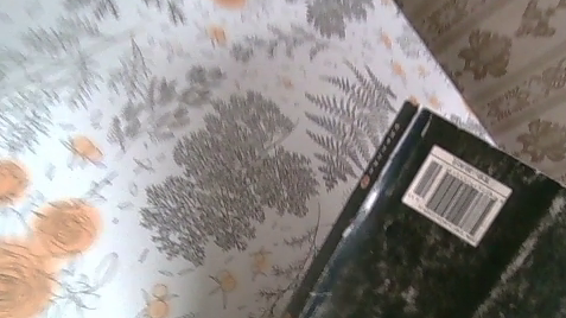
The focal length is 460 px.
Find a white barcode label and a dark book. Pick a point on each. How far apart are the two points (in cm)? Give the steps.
White barcode label: at (449, 190), depth ≈ 20.0 cm
Dark book: at (459, 258), depth ≈ 20.1 cm
Offset across the image ≈ 3.0 cm
Depth offset = 20.1 - 20.0 = 0.1 cm
Straight-line distance = √(offset across the image² + depth offset²) = √(3.0² + 0.1²) = 3.0 cm
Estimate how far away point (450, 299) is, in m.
0.203
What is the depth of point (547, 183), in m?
0.191
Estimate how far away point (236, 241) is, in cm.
31.7
